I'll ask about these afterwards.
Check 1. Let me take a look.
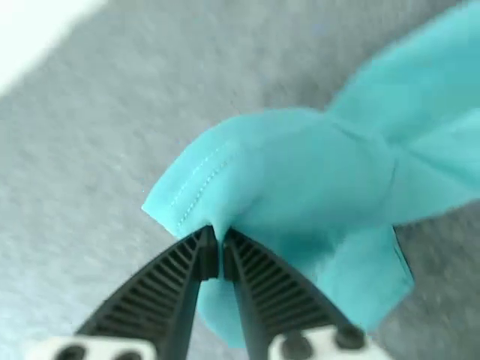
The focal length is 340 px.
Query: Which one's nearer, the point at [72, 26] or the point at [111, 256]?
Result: point at [111, 256]
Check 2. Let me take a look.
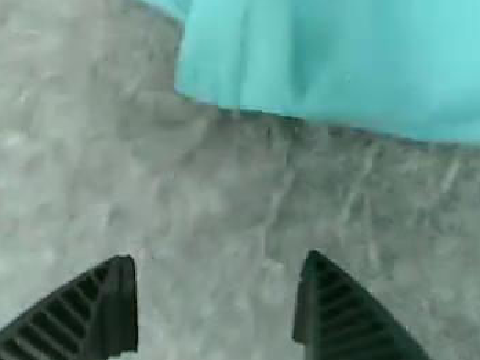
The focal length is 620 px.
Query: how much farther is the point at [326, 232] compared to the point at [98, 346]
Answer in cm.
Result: 8.1
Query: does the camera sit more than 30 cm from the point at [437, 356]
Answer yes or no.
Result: No.
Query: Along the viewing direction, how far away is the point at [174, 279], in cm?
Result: 19.2
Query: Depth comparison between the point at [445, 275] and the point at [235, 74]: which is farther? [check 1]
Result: point at [235, 74]
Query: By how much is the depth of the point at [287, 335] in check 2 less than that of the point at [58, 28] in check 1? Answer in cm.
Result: 20.0
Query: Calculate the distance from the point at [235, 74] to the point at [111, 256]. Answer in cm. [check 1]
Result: 21.3
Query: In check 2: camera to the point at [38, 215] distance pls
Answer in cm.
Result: 19.2
